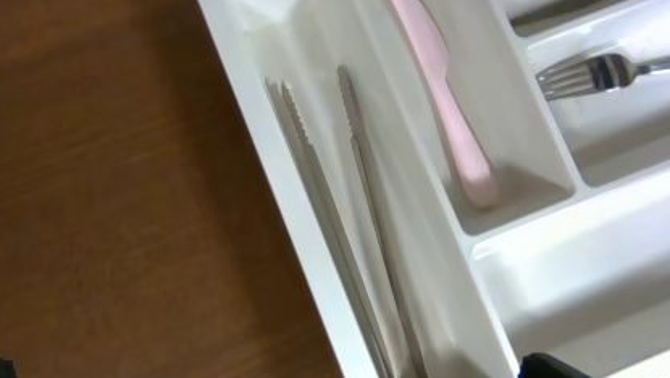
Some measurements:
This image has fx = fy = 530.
Please tell me the depth of the spot at pixel (23, 331) as seen from the camera. Use inches. No need to be exact. Use a full sentence.
=> The spot at pixel (23, 331) sits 12 inches from the camera.
What is the true 3D distance from the spot at pixel (231, 205) to the spot at pixel (60, 259), in inches? No need to be exact. Use a full sentence.
=> The spot at pixel (60, 259) lies at a distance from the spot at pixel (231, 205) of about 5 inches.
How far does the spot at pixel (226, 154) lie from the point of view of this shot, in inches? No need to be exact. Use a full sentence.
=> The depth of the spot at pixel (226, 154) is 14 inches.
